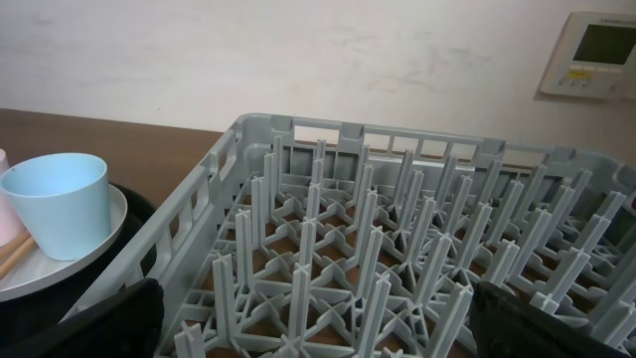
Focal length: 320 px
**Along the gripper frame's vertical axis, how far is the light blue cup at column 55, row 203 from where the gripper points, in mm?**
Down 59 mm

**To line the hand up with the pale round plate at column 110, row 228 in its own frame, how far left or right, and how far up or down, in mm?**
Left 211 mm, down 112 mm

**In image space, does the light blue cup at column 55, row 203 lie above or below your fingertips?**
Above

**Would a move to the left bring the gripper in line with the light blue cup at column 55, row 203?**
Yep

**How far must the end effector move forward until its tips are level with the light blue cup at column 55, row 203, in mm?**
~160 mm

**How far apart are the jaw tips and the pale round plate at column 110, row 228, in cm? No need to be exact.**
~31 cm

